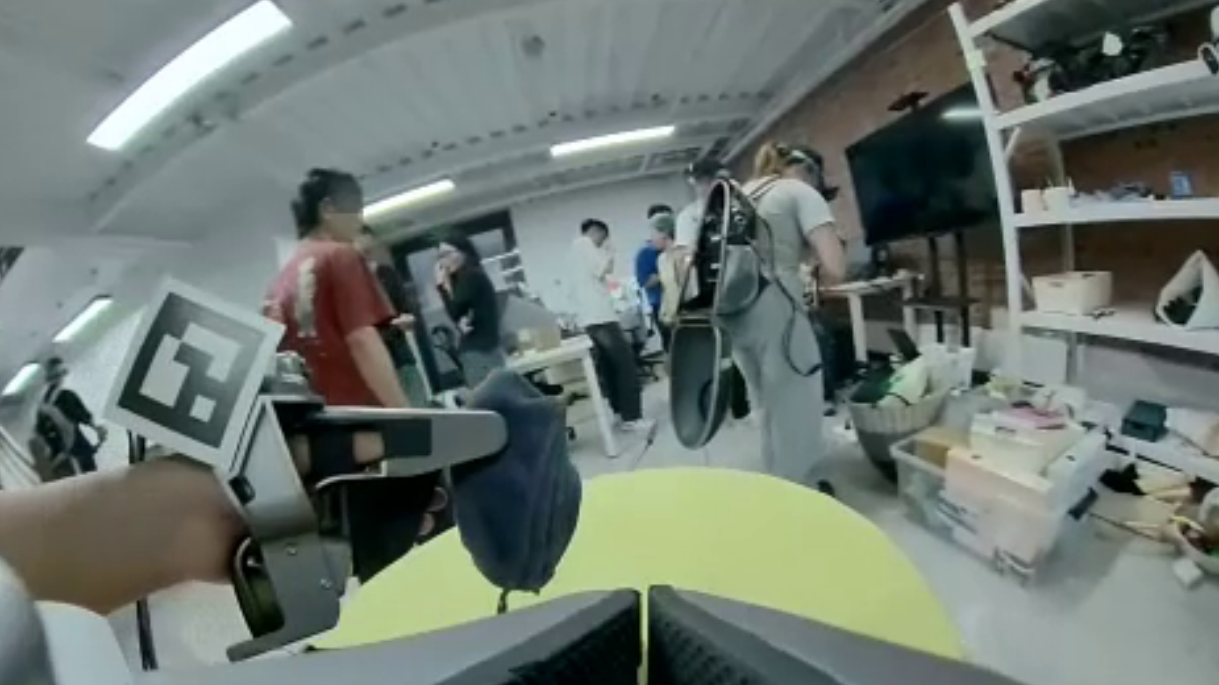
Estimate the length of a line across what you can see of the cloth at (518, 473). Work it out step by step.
Real size ≈ 13.6 cm
Endpoints: (504, 591), (530, 382)
Size in the image = √((530 - 504)² + (591 - 382)²) = 211 px
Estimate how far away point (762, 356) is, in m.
1.352
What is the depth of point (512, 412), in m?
0.242
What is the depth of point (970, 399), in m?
1.342
